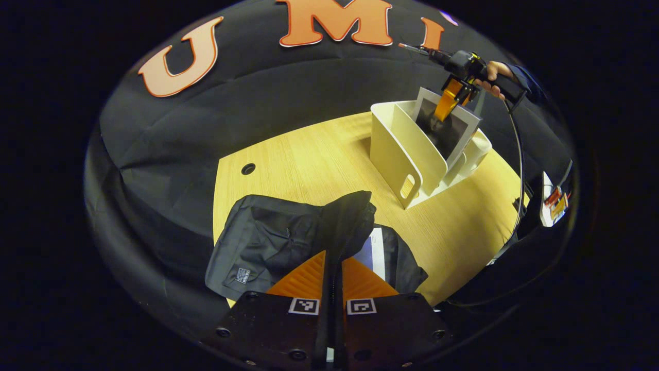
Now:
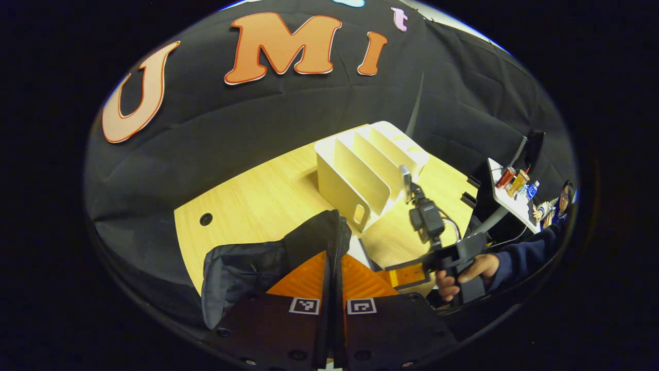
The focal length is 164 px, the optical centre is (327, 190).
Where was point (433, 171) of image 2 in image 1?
[492, 165]
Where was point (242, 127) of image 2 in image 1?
[298, 84]
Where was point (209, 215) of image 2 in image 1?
[252, 165]
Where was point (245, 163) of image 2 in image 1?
[299, 121]
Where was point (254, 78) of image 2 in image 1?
[310, 42]
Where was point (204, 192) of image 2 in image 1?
[253, 144]
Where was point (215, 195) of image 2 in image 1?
[263, 147]
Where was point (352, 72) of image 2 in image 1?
[413, 48]
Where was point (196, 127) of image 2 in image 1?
[249, 81]
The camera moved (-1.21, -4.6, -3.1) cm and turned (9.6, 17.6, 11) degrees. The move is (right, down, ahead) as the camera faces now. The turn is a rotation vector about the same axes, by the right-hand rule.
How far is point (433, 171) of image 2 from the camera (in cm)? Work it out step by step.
In image 1: (492, 165)
Lens distortion: too large to triangulate
Depth ≈ 68.5 cm
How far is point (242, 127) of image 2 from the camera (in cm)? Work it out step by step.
In image 1: (298, 84)
Lens distortion: too large to triangulate
Depth ≈ 46.8 cm
